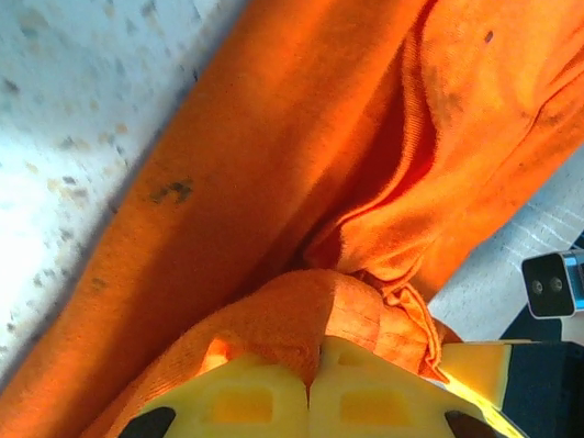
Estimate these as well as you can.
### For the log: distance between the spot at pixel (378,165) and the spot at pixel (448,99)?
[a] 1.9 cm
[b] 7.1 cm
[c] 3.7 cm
c

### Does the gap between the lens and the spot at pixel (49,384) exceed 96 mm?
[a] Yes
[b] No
a

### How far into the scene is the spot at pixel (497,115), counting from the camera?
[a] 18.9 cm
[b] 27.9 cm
a

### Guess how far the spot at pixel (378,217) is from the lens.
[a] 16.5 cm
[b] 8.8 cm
a

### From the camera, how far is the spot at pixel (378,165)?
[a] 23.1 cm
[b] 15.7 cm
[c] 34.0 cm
b

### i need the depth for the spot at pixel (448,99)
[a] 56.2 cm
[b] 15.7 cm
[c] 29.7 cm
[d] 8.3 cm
b

